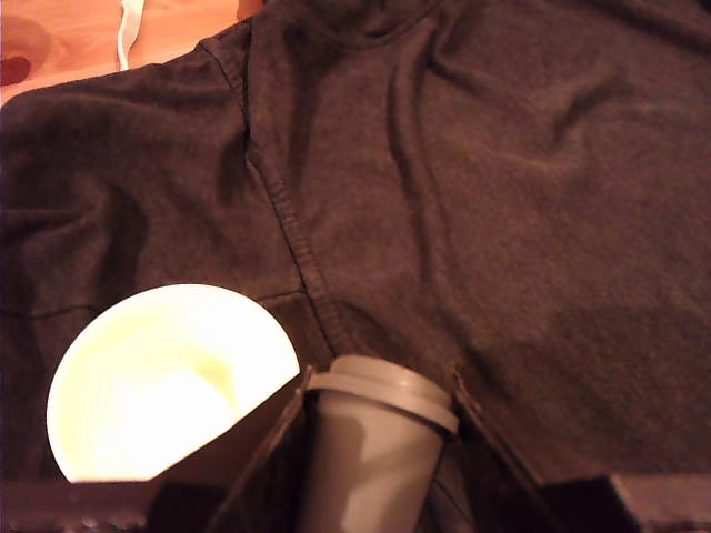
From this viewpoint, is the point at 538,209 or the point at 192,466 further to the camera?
the point at 538,209

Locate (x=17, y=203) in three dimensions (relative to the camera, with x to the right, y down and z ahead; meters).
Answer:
(-0.170, -0.032, 0.256)

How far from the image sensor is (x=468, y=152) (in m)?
0.329

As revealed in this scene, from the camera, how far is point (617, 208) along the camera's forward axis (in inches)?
12.79

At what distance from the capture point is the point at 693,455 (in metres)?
0.259

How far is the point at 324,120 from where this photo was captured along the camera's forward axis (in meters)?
0.321

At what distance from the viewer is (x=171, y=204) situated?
27.7 centimetres

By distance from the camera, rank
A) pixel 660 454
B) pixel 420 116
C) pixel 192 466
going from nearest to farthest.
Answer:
pixel 192 466
pixel 660 454
pixel 420 116

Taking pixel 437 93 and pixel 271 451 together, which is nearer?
pixel 271 451

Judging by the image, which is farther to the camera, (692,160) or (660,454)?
(692,160)

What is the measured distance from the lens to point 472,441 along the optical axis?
10.4 cm

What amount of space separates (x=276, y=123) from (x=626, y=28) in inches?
11.18

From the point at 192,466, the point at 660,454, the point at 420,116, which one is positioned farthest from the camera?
the point at 420,116

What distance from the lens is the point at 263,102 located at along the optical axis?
0.313 meters

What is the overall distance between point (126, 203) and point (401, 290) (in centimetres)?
15.7

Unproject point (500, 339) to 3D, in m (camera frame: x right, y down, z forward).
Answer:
(0.081, 0.040, 0.281)

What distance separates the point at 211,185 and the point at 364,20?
169mm

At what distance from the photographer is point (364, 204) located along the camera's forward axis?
0.995ft

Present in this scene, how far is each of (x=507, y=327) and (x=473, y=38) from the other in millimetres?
221

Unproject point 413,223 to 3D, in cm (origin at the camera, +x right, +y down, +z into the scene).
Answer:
(3.6, -2.6, 30.3)

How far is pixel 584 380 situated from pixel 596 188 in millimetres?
128

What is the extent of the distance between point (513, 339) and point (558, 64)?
0.704 ft

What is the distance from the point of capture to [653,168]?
340 millimetres
